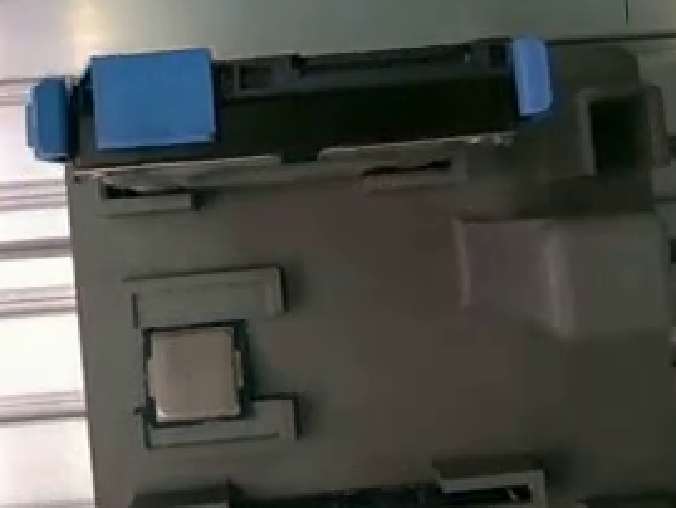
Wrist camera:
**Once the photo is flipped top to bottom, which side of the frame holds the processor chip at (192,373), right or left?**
Left.

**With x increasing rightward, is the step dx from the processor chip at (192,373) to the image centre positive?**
Yes.

